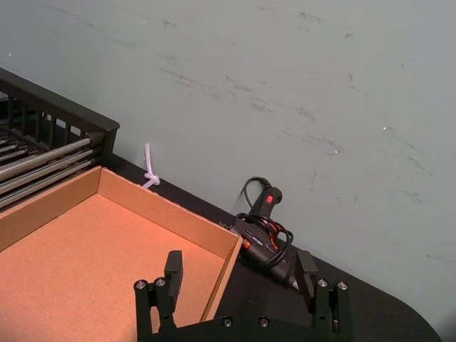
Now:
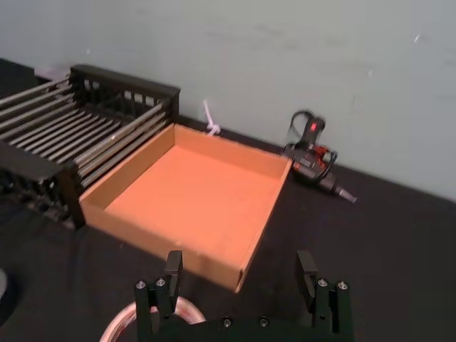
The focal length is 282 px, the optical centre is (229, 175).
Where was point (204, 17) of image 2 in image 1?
[166, 53]
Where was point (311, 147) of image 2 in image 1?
[264, 222]
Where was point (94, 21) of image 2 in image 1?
[26, 21]
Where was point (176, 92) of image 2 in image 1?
[113, 128]
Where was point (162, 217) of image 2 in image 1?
[49, 305]
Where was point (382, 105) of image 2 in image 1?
[344, 188]
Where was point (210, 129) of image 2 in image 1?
[148, 179]
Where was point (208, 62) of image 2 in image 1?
[160, 102]
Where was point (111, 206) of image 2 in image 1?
out of view
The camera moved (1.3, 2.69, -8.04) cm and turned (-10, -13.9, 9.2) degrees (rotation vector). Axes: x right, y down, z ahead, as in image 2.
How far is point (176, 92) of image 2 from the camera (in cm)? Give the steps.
In image 1: (113, 128)
Lens distortion: small
Without the rotation = (113, 128) rotated by (10, 13.9, -9.2) degrees = (175, 94)
Parallax in y = 94 − 92 = 2 px, too small to triangulate
Depth by eye ≈ 43.3 cm
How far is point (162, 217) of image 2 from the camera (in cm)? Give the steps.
In image 1: (49, 305)
Lens distortion: small
Without the rotation = (49, 305) rotated by (10, 13.9, -9.2) degrees = (156, 257)
Parallax in y = 257 − 217 = 40 px
Pixels from centre = 257 − 175 = 82 px
Depth = (focal length × move down − pixels from centre × move ahead) ÷ parallax = (282 × 2.69 − 82 × (-8.04)) ÷ 40 = (758.58 − (-659.28)) ÷ 40 = 1417.86 ÷ 40 = 35.4 cm
